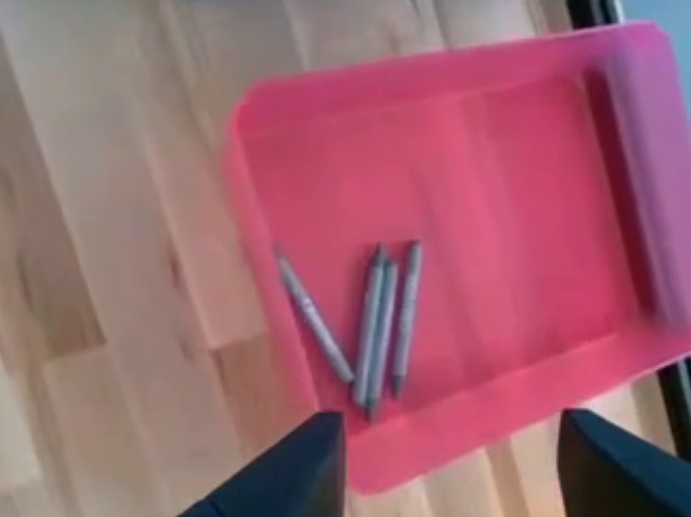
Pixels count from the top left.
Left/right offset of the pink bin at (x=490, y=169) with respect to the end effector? Right by 4.5 cm
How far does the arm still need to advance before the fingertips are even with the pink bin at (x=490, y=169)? Approximately 32.4 cm
